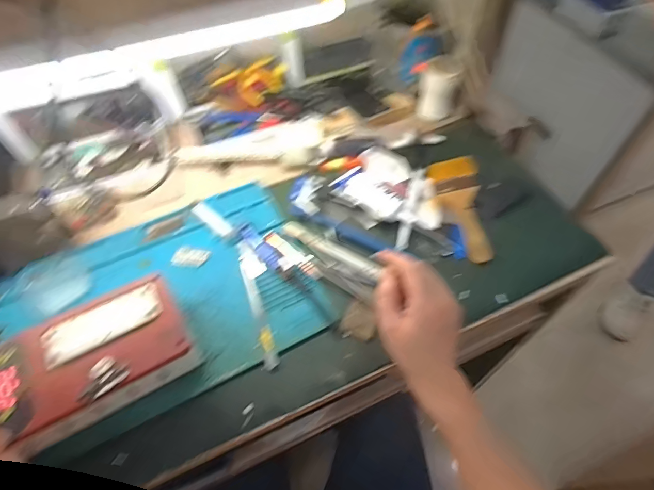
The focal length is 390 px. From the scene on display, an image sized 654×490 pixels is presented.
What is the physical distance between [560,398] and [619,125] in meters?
0.80

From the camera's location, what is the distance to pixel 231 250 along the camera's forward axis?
50.9 centimetres

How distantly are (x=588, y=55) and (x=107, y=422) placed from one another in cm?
135.0

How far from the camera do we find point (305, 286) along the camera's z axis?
474 millimetres

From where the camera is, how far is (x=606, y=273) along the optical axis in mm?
1211

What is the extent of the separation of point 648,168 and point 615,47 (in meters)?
0.81

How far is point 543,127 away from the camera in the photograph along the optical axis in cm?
122.5

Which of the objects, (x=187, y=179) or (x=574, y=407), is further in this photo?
(x=574, y=407)

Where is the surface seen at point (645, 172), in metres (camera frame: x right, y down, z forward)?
(1.298, -0.298, 1.527)

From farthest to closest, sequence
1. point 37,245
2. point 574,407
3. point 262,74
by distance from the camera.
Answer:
point 574,407 → point 262,74 → point 37,245

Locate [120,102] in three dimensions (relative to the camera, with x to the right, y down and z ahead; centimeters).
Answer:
(-34.3, -23.7, 68.1)

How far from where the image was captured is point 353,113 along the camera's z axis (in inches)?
24.24

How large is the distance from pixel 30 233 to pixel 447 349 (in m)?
0.49

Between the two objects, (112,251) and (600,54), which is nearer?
(112,251)

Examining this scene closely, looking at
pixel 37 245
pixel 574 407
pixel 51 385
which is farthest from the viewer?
pixel 574 407

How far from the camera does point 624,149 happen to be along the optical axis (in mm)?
1031

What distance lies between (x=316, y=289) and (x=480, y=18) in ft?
1.35

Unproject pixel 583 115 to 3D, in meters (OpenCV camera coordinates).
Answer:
(0.756, -0.382, 1.117)

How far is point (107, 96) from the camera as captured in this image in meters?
0.65

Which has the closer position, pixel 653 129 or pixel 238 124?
pixel 238 124

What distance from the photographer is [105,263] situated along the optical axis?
50.9 centimetres

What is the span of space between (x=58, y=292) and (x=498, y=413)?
118.4cm

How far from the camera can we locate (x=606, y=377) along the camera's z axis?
111.6 cm
